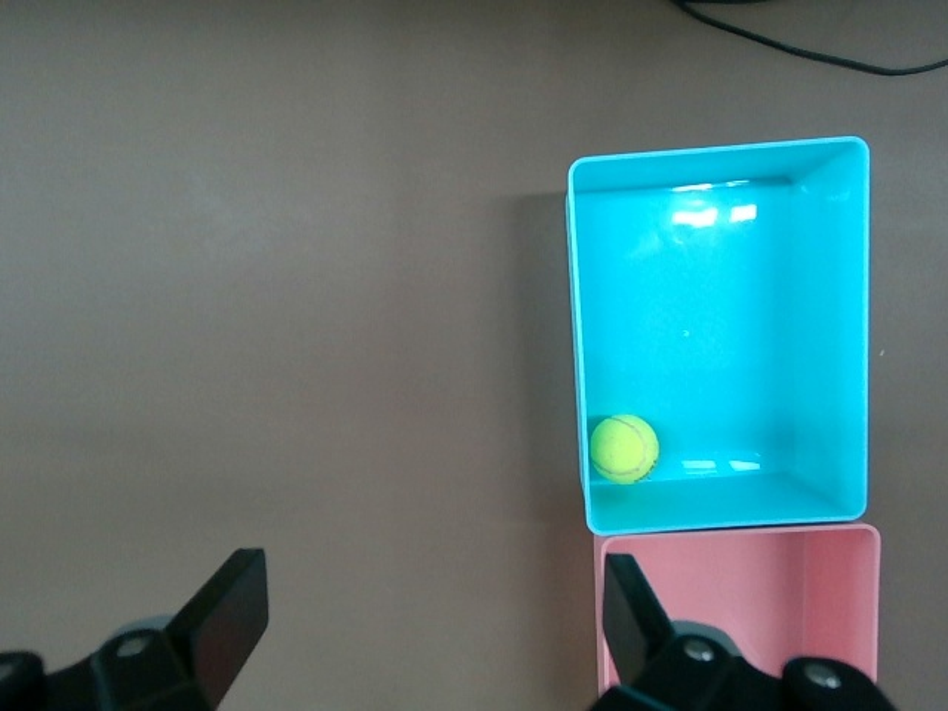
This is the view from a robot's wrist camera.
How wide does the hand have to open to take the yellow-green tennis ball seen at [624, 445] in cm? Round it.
I'd put it at 6 centimetres.
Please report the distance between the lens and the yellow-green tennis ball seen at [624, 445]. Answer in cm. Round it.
Depth: 53 centimetres.
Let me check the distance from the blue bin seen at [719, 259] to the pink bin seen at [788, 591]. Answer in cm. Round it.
Approximately 36 centimetres.
